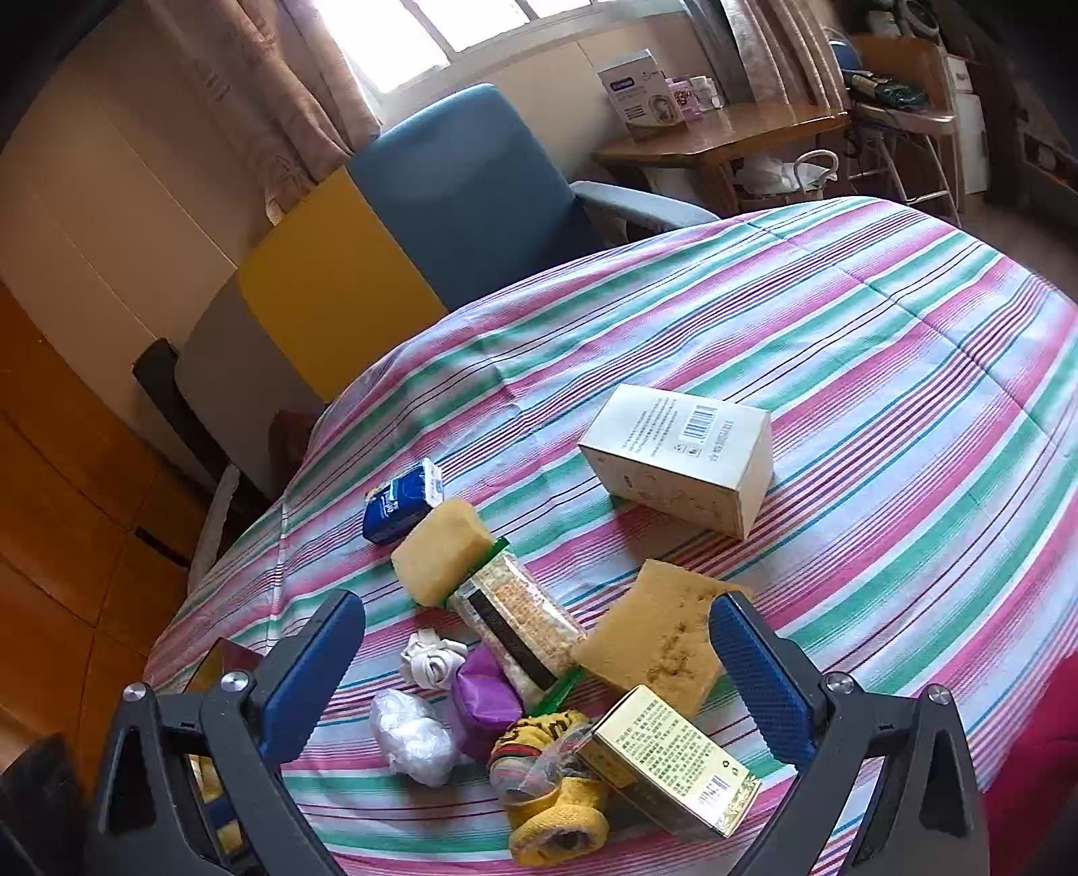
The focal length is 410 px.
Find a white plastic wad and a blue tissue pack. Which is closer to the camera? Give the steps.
White plastic wad: at (411, 735), depth ≈ 18.4 cm
Blue tissue pack: at (401, 503), depth ≈ 32.2 cm
Comparison: 18.4 < 32.2
Closer to the camera: white plastic wad
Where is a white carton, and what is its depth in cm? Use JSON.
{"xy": [681, 459], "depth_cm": 19.2}
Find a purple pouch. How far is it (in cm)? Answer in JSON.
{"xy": [482, 695], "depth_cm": 18.2}
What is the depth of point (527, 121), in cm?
83.5
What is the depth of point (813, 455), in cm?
20.3
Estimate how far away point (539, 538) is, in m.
0.27
